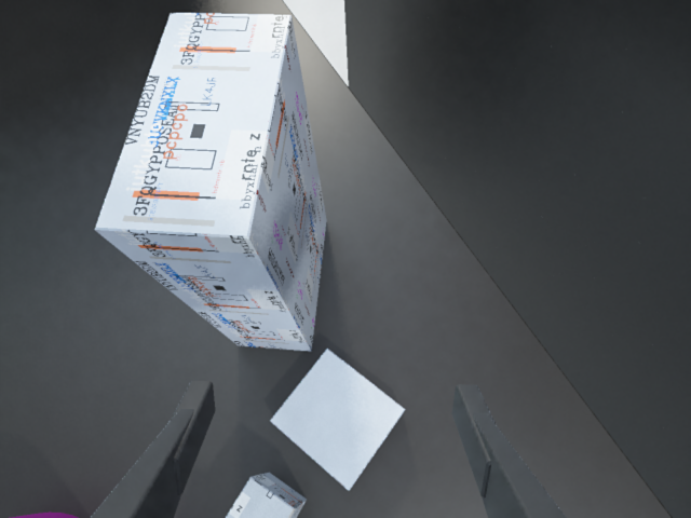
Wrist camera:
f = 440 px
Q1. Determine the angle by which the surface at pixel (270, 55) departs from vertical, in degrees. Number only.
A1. 90

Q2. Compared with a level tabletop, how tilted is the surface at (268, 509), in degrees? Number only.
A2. 0

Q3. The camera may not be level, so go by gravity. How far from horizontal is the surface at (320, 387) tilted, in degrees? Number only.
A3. 0

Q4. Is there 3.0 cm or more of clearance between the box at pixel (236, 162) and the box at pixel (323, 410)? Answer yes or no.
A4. no

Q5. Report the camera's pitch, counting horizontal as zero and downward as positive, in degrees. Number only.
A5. 66

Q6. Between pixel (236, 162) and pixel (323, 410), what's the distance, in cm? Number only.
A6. 20.9

